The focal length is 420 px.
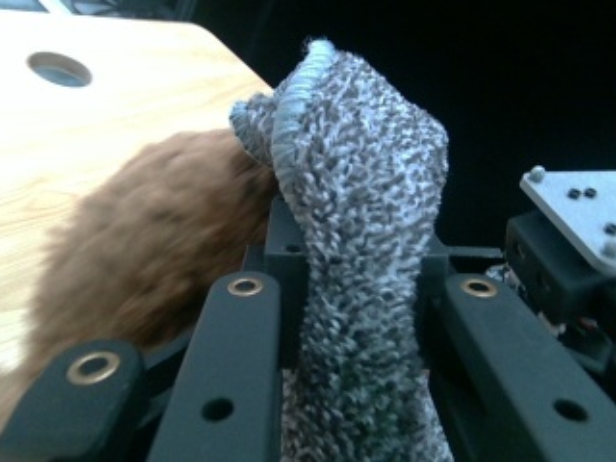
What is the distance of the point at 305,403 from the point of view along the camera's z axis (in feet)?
0.28

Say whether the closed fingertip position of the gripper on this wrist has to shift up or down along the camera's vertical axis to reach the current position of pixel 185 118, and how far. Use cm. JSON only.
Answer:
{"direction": "up", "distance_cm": 10.6}

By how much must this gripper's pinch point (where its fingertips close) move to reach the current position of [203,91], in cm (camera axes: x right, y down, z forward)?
(-12.1, -14.9, 35.3)

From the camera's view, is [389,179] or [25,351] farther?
[25,351]

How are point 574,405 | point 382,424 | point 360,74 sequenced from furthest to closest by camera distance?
point 360,74 > point 382,424 > point 574,405

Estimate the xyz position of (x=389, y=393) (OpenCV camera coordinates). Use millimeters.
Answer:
(16, 31, 80)

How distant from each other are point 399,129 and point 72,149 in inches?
11.51

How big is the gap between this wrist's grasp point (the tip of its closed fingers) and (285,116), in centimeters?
2.8

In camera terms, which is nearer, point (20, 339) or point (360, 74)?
point (360, 74)

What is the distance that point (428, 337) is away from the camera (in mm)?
83

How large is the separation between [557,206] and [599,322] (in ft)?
0.17

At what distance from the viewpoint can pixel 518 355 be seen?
60mm

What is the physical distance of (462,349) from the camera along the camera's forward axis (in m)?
0.07

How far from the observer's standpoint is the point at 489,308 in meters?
0.07

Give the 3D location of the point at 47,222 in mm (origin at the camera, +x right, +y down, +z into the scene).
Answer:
(-162, -5, 259)

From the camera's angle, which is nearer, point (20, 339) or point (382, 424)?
point (382, 424)

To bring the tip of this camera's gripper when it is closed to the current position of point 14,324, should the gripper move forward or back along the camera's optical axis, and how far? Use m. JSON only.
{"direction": "forward", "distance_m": 0.103}

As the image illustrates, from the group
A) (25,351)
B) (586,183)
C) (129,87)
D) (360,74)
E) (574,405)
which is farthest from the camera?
(129,87)

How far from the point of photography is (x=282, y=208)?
102mm

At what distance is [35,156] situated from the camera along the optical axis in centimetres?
28.8

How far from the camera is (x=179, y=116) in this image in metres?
0.41

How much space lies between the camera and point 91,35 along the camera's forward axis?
1.396 feet

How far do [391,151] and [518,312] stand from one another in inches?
1.64

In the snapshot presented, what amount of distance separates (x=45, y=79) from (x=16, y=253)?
184 millimetres

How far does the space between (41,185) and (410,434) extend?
283 mm

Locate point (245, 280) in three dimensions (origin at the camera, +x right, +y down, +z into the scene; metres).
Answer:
(-0.012, 0.009, 0.080)

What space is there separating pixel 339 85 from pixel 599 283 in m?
0.13
